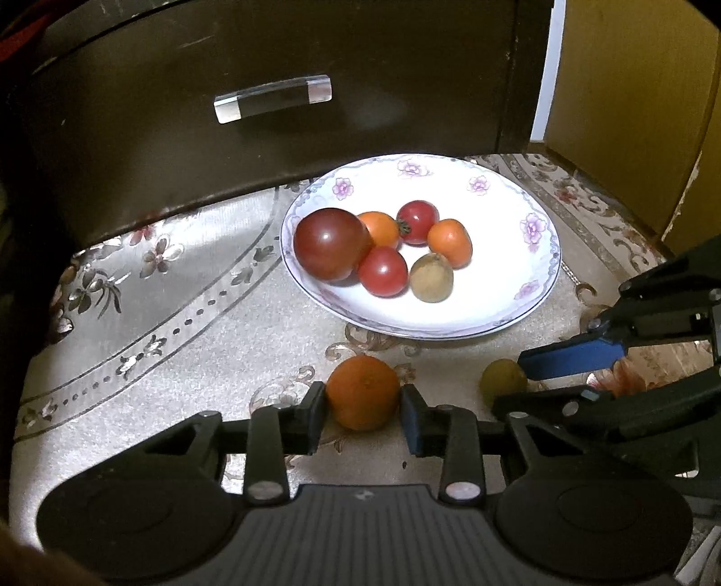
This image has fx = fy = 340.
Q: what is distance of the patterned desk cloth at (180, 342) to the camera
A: 190 mm
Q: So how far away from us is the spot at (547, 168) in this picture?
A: 312 mm
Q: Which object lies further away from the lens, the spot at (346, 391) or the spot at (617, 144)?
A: the spot at (617, 144)
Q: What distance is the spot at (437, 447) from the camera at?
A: 104 mm
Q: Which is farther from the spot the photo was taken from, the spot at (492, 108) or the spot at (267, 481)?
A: the spot at (492, 108)
